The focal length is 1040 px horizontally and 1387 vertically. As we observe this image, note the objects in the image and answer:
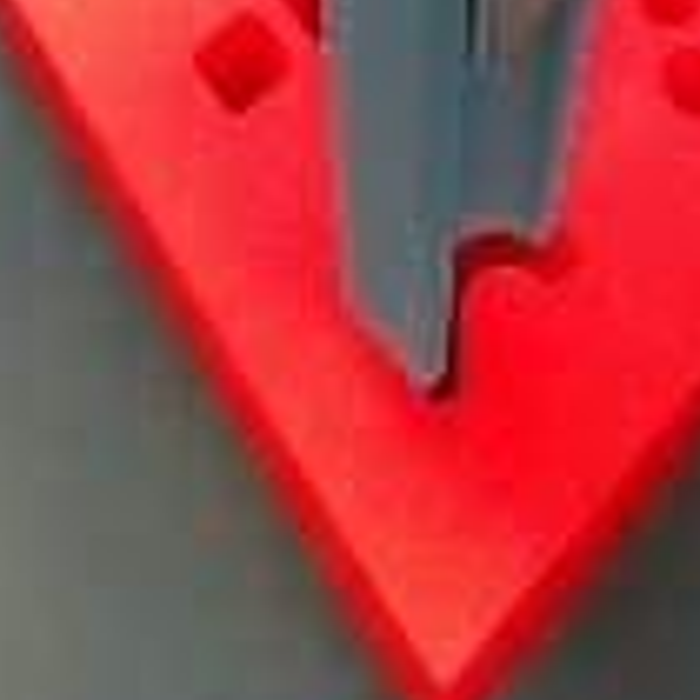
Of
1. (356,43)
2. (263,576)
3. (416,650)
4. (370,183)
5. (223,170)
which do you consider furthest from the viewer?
(263,576)

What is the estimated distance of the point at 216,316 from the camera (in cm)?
22.0

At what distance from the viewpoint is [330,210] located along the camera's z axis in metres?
0.227

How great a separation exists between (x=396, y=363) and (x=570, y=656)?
6.9 cm

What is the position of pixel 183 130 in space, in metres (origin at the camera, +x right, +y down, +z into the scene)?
(-0.038, -0.038, 0.236)

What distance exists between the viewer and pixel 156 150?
234 mm

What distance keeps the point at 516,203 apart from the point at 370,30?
5.5 cm

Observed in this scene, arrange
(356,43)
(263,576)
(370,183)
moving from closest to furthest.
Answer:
(356,43)
(370,183)
(263,576)

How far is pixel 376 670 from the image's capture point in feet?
0.797

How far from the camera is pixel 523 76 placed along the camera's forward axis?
16.3 centimetres

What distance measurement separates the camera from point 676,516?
25.0cm

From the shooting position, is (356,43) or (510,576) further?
(510,576)

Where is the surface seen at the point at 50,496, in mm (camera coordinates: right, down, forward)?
(-73, 26, 262)

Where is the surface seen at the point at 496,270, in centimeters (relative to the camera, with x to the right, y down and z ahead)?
(3.1, -1.3, 21.9)

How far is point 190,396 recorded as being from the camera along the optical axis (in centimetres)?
26.8

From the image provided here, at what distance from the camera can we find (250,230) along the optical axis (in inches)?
8.90

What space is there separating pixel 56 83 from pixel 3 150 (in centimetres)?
5.0

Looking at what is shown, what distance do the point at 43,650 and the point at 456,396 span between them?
4.23 inches

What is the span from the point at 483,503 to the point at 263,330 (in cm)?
5.2

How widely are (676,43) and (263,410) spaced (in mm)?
114

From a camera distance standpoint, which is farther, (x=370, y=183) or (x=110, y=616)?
(x=110, y=616)

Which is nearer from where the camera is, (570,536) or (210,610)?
(570,536)

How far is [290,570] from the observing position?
252 mm
